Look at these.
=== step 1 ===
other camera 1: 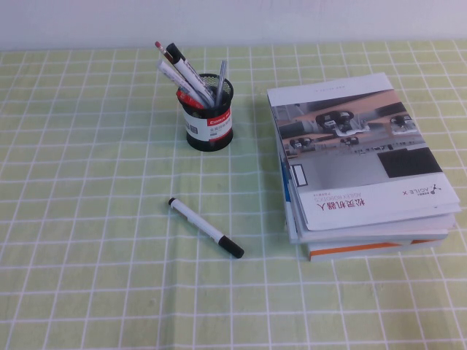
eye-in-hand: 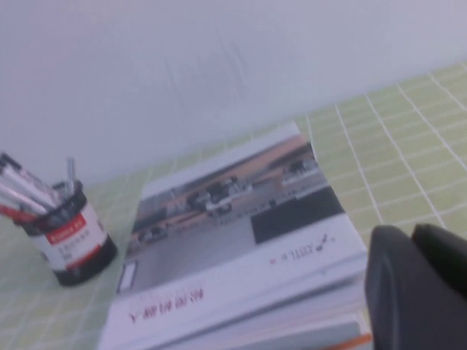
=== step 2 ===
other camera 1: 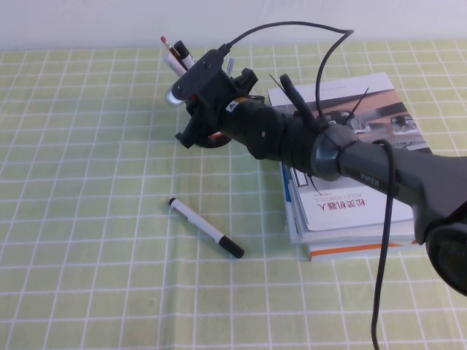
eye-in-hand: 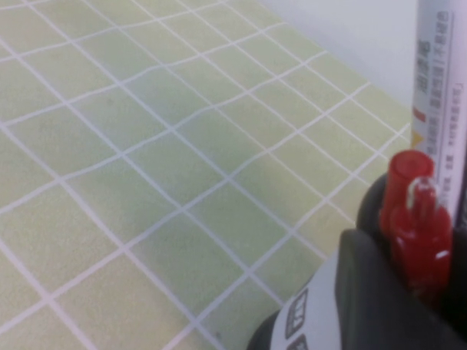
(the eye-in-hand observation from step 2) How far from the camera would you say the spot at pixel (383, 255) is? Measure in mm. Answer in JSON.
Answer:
{"estimate_mm": 98}
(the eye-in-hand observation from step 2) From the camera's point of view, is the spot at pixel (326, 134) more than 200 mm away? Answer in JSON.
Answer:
{"estimate": true}
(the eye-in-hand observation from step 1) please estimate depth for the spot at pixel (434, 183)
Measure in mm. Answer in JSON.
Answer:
{"estimate_mm": 487}
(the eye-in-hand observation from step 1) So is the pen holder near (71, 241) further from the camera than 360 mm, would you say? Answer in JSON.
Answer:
{"estimate": true}
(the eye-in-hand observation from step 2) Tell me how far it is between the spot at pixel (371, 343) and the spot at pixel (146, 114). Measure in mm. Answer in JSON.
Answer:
{"estimate_mm": 234}
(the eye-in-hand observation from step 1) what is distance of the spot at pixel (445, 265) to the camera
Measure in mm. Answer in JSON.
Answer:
{"estimate_mm": 95}
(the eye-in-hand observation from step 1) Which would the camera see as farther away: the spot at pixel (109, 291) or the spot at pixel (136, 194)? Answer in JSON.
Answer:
{"estimate": "spot at pixel (136, 194)"}
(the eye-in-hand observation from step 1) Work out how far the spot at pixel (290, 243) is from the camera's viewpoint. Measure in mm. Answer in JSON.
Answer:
{"estimate_mm": 371}
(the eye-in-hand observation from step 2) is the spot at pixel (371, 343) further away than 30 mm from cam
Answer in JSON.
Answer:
{"estimate": true}
